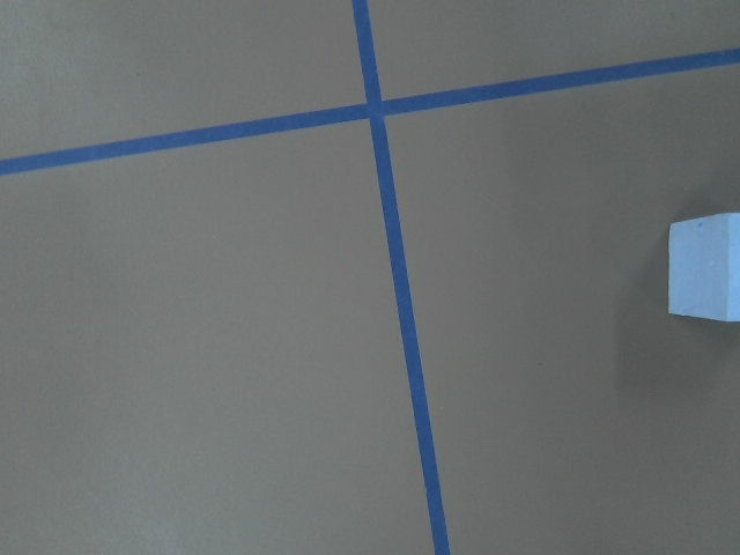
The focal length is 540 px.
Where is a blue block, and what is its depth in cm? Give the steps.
Position in the image: (702, 243)
Endpoints: (704, 217), (704, 317)
Size in pixels = 317 - 217 = 100 px
Physical size: about 6.3 cm
Depth = focal length * physical size / size in pixels = 540 * 6.3 / 100 = 34.0 cm
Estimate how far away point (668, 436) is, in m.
0.373
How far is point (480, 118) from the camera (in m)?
0.373
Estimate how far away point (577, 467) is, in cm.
37.3
